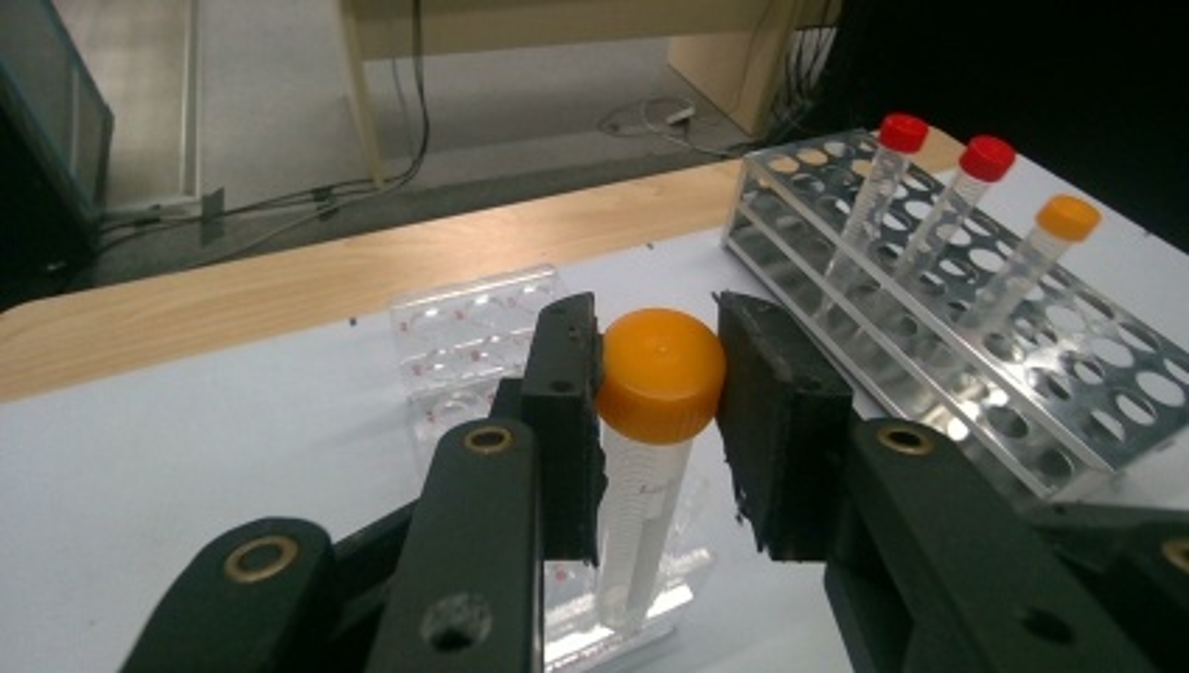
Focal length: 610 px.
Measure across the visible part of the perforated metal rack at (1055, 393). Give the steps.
Real size ~ 24.2 cm
Edge pixels: (743, 177), (1142, 453)
Size in pixels = sqrt((1142 - 743)**2 + (453 - 177)**2) = 485 px
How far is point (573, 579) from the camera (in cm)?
19.8
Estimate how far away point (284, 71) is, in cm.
201.9
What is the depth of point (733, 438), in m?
0.096
